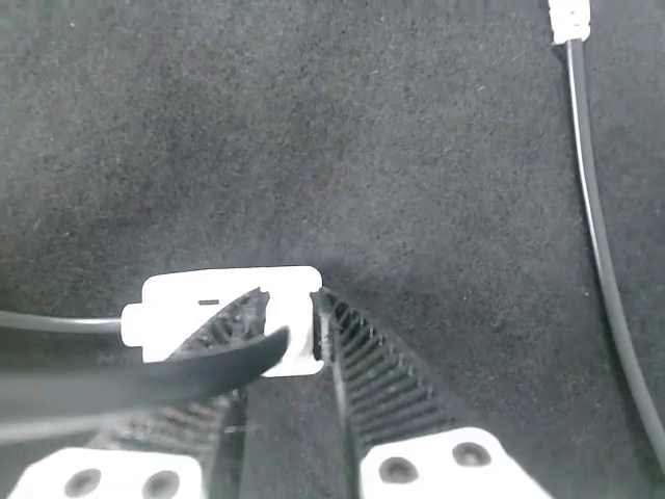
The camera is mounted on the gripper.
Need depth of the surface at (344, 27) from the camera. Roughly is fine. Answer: ~13 cm
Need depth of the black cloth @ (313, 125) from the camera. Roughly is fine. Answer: ~14 cm
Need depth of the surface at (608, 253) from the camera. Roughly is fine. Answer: ~13 cm
